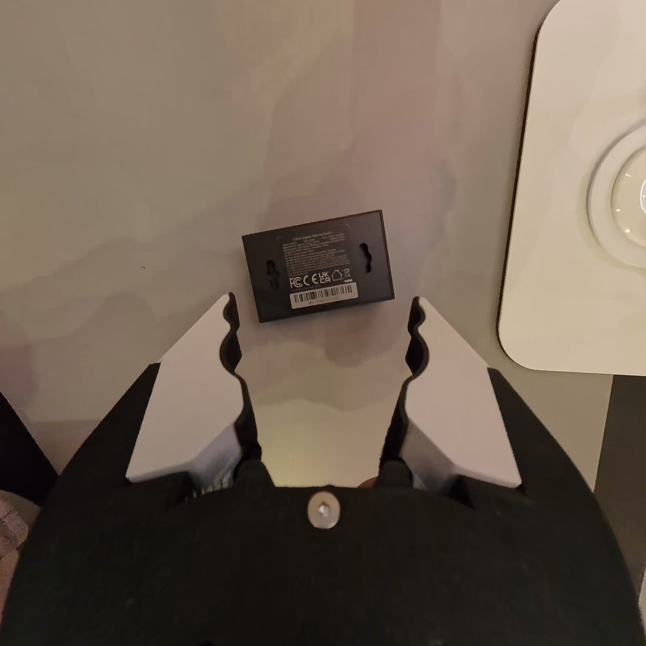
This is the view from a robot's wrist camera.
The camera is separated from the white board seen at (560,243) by 17.5 cm.
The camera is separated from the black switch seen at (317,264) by 16.0 cm.
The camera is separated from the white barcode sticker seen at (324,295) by 16.3 cm.
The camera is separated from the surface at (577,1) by 15.8 cm.
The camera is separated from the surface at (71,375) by 19.5 cm.
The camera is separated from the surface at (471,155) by 17.3 cm.
